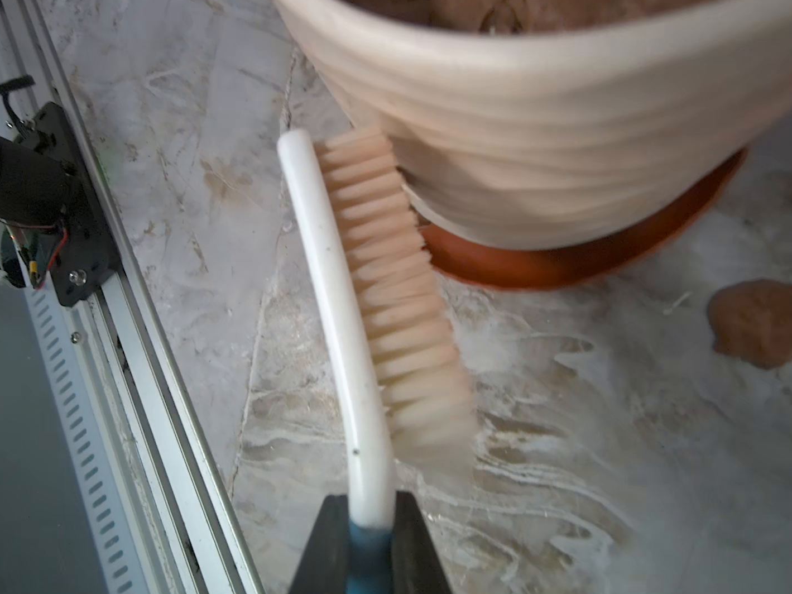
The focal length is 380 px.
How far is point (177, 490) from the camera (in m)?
0.291
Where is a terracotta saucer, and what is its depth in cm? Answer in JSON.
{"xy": [492, 268], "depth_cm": 22.3}
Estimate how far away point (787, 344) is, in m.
0.185
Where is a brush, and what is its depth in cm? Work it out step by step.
Position in the image: (406, 398)
Edges: (335, 384), (461, 365)
Span in pixels = √((461 - 335)² + (384 - 365)²) = 127 px
True span ≈ 3.1 cm
Distance from the camera = focal length · true span / span in pixels = 380 · 3.1 / 127 = 9.3 cm
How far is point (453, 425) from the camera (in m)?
0.088
